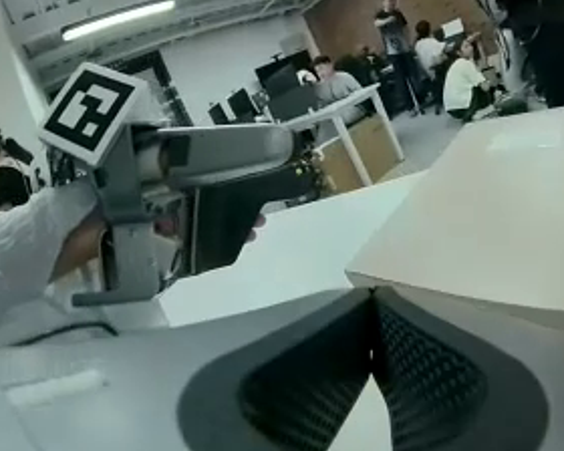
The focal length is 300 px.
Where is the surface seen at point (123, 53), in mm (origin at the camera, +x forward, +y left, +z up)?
(4257, 2605, 2453)

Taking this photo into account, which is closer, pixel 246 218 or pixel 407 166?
pixel 246 218

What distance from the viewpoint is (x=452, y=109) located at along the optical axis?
246.5cm

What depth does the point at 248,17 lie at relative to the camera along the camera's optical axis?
15.238 feet

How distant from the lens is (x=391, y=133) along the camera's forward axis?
252.4cm

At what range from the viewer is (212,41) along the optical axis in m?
4.802

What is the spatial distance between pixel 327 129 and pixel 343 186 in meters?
0.830

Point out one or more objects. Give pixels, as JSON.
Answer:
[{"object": "folder", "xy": [556, 212]}]

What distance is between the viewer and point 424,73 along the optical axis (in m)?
3.281

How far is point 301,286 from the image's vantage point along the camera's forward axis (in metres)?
0.433

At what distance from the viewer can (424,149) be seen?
2.574 m

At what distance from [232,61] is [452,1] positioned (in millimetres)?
3779

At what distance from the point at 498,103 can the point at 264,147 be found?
8.860ft

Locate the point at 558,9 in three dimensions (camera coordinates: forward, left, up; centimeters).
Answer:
(67.0, -107.1, 83.1)

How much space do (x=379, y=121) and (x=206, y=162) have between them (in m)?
2.578

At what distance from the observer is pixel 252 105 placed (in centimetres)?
344.2

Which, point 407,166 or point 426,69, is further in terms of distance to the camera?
point 426,69

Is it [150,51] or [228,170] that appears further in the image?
[150,51]
